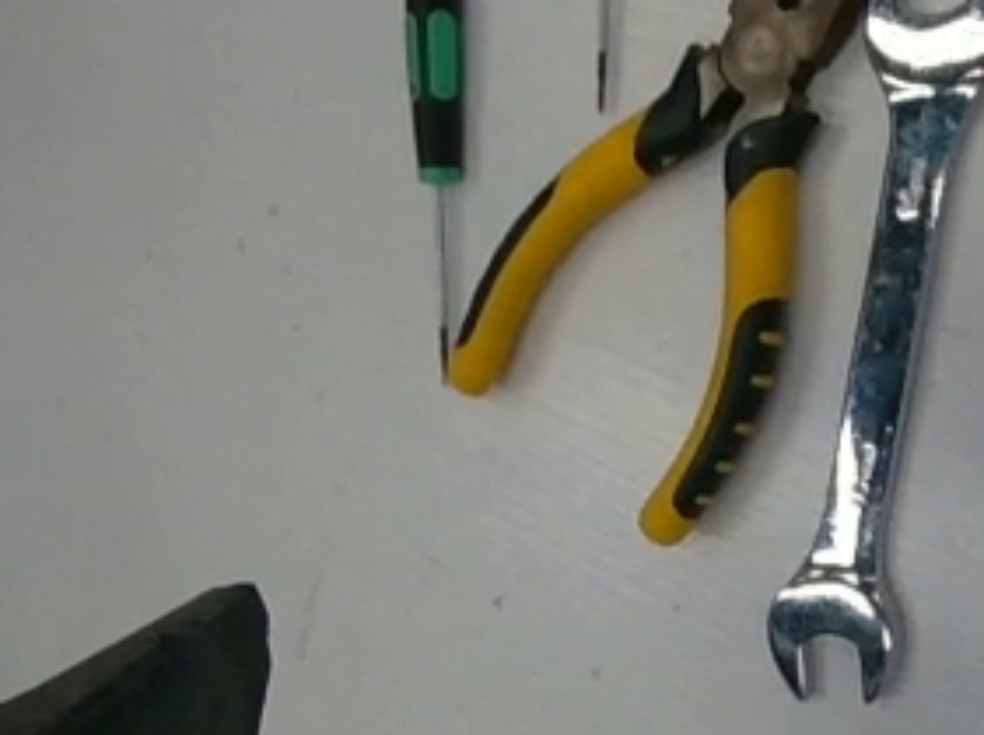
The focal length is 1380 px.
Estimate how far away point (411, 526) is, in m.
0.348
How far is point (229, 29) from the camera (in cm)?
37.2
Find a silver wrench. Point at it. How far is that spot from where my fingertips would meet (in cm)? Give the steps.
Where the fingertips would meet: at (670, 622), depth ≈ 14.9 cm
Silver wrench: at (901, 344), depth ≈ 27.9 cm
Ahead = object depth - fingertip depth = 27.9 - 14.9 = 13.0 cm
Right of the fingertips ≈ 4.5 cm
Down from the fingertips ≈ -3.5 cm
Total distance = √(ahead² + right² + down²) = √(13.0² + 4.5² + (-3.5)²) = 14.2 cm
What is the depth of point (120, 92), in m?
0.395
